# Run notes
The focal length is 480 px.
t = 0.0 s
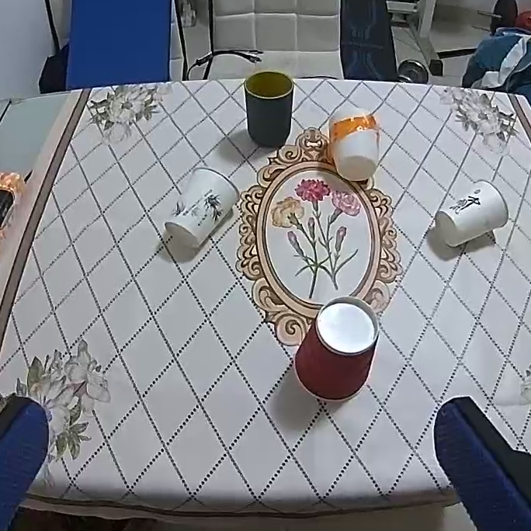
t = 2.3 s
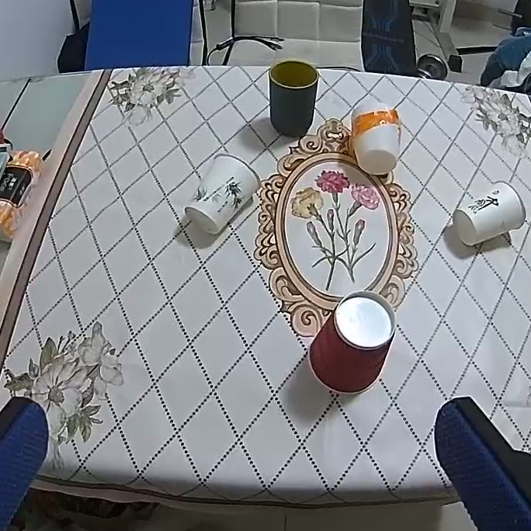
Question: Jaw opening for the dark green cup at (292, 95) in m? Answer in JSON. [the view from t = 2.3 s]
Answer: {"answer_m": 0.070}

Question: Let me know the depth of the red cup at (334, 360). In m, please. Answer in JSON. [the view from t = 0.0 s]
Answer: {"answer_m": 0.444}

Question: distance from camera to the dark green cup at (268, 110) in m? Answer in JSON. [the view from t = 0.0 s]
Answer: {"answer_m": 0.668}

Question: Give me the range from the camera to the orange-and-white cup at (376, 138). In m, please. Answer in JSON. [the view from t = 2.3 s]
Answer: {"answer_m": 0.640}

